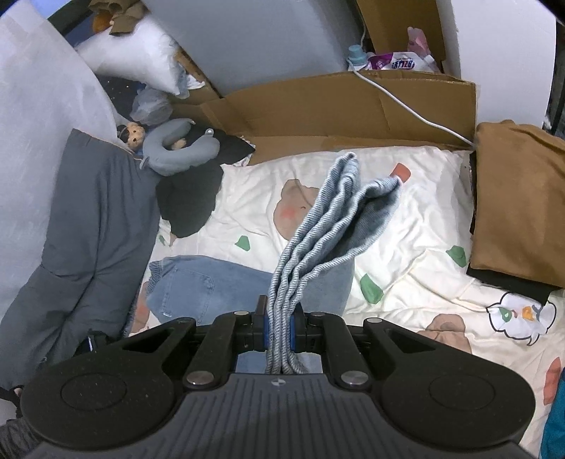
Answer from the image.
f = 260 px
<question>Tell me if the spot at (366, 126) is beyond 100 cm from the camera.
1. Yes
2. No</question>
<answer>2</answer>
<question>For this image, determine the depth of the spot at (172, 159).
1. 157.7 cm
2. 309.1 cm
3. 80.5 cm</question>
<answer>3</answer>
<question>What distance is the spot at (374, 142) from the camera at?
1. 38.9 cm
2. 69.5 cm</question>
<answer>2</answer>
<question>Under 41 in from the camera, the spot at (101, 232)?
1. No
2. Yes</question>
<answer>2</answer>
